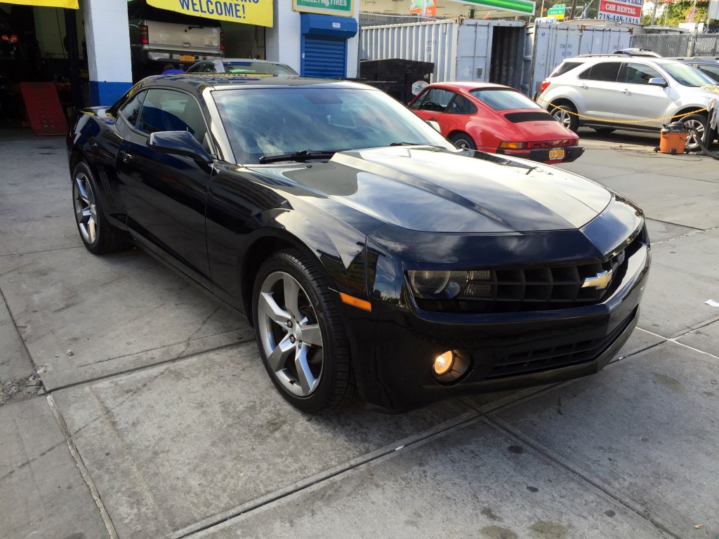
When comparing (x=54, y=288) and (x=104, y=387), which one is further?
(x=54, y=288)

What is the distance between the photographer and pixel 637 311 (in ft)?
10.0

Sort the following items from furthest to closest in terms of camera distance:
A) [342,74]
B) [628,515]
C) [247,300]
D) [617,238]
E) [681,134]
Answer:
1. [342,74]
2. [681,134]
3. [247,300]
4. [617,238]
5. [628,515]

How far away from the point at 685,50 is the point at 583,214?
24.5m

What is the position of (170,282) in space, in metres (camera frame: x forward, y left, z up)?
(4.72, 1.42, -0.10)

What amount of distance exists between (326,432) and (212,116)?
192cm

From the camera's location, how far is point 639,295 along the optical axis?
9.53 ft

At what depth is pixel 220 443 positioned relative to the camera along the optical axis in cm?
277

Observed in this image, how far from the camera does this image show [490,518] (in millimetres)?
2332

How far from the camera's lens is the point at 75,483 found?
98.3 inches

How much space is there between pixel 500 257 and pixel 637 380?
148 centimetres

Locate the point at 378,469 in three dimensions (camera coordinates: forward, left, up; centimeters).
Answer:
(260, -8, -83)

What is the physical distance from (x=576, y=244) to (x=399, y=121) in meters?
1.99

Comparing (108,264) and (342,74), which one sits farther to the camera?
(342,74)

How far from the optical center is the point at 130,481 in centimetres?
251

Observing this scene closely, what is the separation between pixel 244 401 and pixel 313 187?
1.11 m

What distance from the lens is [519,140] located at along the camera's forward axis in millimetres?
8977

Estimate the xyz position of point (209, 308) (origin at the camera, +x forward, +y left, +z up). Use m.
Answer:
(4.25, 1.02, -0.26)

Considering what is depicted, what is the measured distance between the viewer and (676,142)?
39.9 ft

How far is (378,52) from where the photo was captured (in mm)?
18219

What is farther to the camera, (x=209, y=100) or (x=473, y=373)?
(x=209, y=100)

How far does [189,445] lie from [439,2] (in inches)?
1218

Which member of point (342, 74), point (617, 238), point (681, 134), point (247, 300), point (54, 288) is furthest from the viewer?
point (342, 74)
